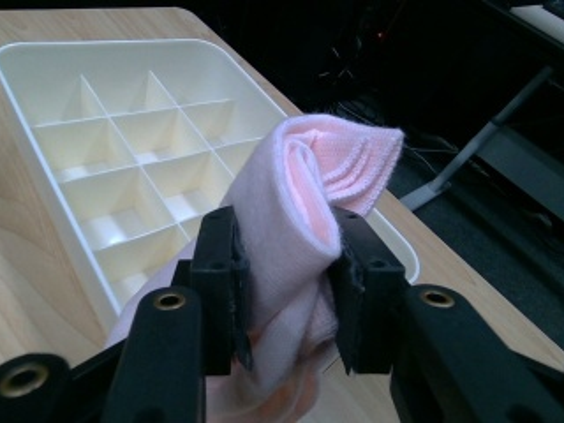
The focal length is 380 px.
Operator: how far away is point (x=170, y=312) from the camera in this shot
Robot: 0.062 metres.
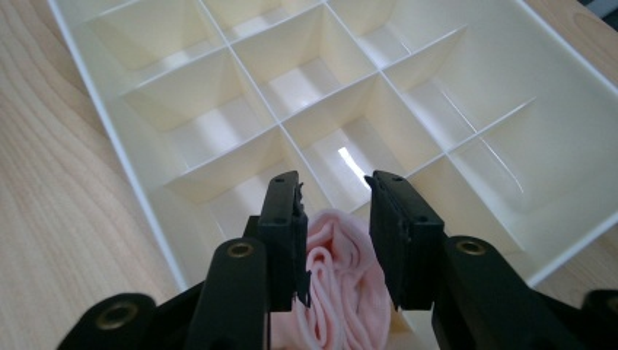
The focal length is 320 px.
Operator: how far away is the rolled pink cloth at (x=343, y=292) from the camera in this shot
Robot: 0.136 metres.
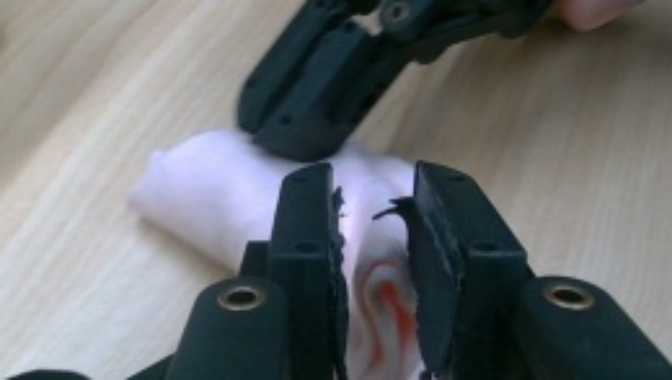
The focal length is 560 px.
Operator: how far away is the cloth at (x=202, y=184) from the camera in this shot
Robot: 0.145 metres.
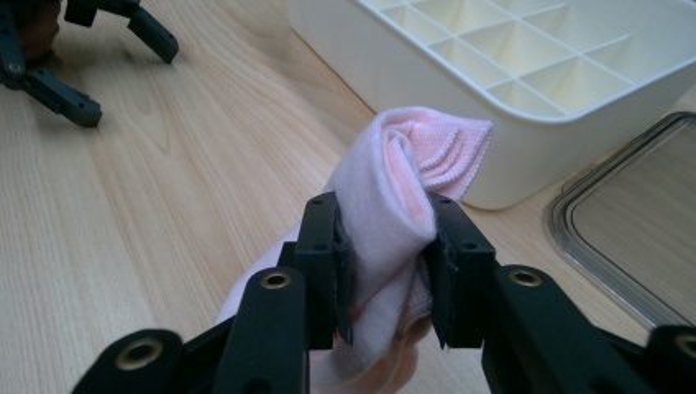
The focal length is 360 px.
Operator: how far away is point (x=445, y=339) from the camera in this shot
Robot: 0.075 metres.
